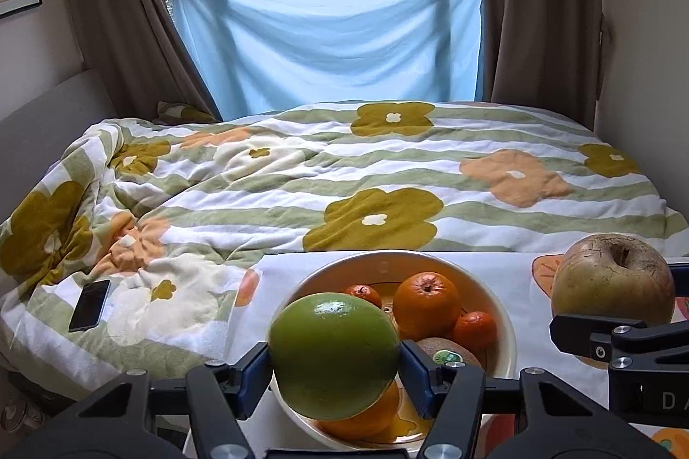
1. Hauling the green fruit seen at x=333, y=357 over to the phone, which side of the green fruit seen at x=333, y=357 is the leading side, right or left?
[A] left
[B] right
[A] left
2. If two balls were rolled at equal speed straight from the camera, one to the phone and one to the green fruit seen at x=333, y=357, which object would be hit later, the phone or the green fruit seen at x=333, y=357?
[A] the phone
[B] the green fruit
[A] the phone
3. When rendering a z-buffer whose values increase with distance from the camera, which has the larger value, the phone or the green fruit seen at x=333, y=357?
[A] the green fruit
[B] the phone
[B] the phone
4. If the box drawn around the phone is expanded until it covers the green fruit seen at x=333, y=357 too, which vertical edge of the box stays where it was, the left or right one?
[A] right
[B] left
[B] left
